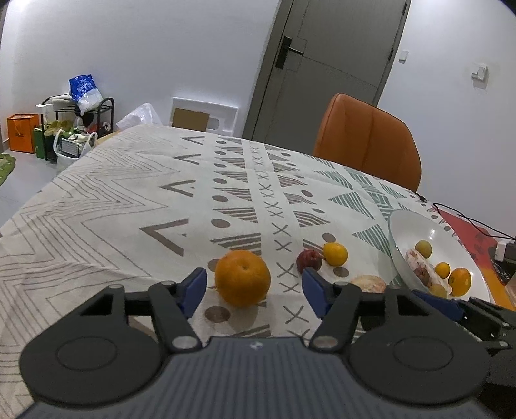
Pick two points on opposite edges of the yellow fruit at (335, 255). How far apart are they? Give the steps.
Actual span ~ 2.4 cm
Opposite edges: (334, 242), (336, 266)
Span in pixels = sqrt((336 - 334)**2 + (266 - 242)**2) = 24 px
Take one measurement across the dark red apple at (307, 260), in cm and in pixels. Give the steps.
Actual span ~ 2.4 cm
Opposite edges: (296, 262), (322, 258)
Span in pixels = sqrt((322 - 296)**2 + (262 - 258)**2) = 26 px
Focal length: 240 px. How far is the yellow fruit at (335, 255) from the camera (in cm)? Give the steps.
Depth = focal length * actual span / span in pixels = 240 * 2.4 / 24 = 24.0 cm
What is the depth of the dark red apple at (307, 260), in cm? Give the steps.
Depth = focal length * actual span / span in pixels = 240 * 2.4 / 26 = 22.2 cm
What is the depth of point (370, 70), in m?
1.349
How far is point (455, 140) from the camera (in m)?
0.816
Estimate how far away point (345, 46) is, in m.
1.256
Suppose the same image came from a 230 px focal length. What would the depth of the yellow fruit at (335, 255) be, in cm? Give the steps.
Depth = focal length * actual span / span in pixels = 230 * 2.4 / 24 = 23.0 cm
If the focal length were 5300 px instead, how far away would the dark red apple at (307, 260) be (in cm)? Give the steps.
Depth = focal length * actual span / span in pixels = 5300 * 2.4 / 26 = 489.2 cm
